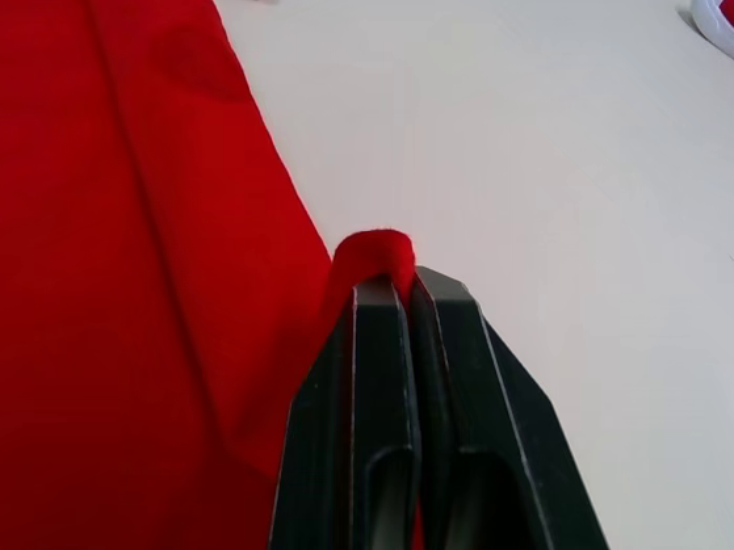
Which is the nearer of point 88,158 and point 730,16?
point 88,158

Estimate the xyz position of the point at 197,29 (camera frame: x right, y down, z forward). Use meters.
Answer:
(-0.065, -0.095, 0.196)

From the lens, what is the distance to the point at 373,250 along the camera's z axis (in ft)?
0.30

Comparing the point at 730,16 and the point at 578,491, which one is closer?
the point at 578,491

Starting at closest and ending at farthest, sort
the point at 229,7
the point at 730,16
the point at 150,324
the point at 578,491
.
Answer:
the point at 578,491 → the point at 150,324 → the point at 229,7 → the point at 730,16

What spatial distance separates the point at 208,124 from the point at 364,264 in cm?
10.4

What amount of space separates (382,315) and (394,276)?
15 mm

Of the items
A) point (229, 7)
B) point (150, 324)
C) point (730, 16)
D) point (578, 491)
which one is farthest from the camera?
point (730, 16)

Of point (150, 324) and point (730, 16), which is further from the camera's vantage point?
point (730, 16)

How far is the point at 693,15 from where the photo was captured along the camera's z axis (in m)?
0.46

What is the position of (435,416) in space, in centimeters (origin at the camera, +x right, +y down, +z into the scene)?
(0.8, 1.7, 6.2)

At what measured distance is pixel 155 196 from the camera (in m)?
0.15

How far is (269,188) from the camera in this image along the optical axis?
16.2 centimetres

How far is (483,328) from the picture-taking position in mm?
70

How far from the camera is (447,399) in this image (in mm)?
62

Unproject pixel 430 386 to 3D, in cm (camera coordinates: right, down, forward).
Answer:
(0.8, 1.4, 6.5)

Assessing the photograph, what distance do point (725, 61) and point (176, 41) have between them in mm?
465

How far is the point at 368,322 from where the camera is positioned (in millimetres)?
70

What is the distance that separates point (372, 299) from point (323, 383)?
1.5cm

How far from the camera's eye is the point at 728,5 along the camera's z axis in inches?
17.11

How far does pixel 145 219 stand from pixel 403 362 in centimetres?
11.1

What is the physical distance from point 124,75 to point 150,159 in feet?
0.14

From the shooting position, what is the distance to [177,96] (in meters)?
0.17
